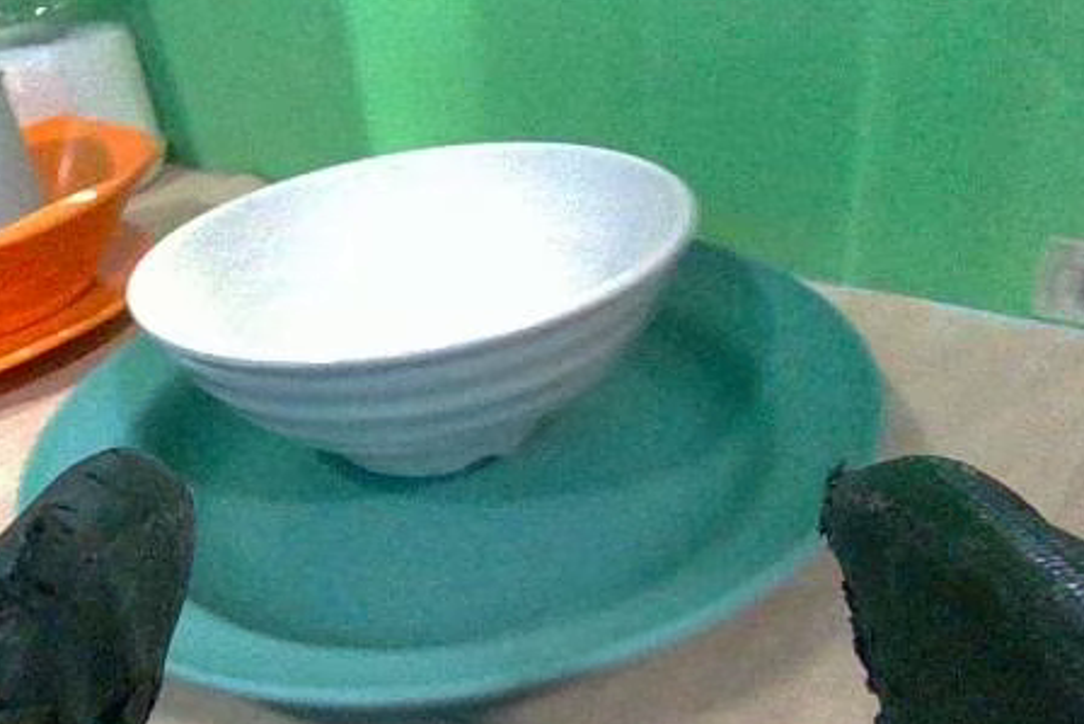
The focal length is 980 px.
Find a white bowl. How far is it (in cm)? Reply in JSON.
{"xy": [410, 291], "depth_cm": 32.5}
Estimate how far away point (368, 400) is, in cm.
21.8
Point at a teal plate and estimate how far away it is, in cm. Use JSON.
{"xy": [637, 500], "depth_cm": 23.8}
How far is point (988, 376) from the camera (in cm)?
27.8
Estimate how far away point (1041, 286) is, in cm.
29.2
